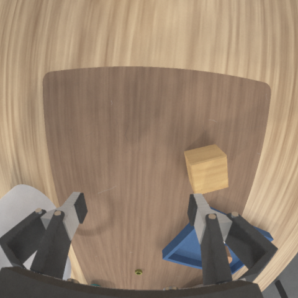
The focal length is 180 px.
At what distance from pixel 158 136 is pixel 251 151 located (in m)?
0.094

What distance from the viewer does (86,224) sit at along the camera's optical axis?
7.46 inches

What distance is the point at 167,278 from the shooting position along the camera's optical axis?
0.227m

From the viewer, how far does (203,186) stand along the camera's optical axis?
0.135m

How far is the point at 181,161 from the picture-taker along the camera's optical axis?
16.0 centimetres

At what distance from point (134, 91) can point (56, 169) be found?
11.3 cm

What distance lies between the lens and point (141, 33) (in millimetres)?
124

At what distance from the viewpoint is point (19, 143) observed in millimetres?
158

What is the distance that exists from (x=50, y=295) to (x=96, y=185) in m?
0.139

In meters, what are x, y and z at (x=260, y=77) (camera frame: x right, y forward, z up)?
(0.103, 0.132, 0.066)

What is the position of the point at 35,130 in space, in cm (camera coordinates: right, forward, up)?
(-11.6, 15.3, 1.9)

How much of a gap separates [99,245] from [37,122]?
0.546 ft

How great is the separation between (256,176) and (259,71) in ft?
0.352

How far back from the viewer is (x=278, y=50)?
0.121 meters

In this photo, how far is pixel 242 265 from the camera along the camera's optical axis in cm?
19.8

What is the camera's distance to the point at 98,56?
13.1 cm

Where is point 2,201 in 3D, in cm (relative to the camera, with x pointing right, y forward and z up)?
(-15.8, 13.8, -5.6)

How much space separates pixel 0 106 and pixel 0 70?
0.041 m
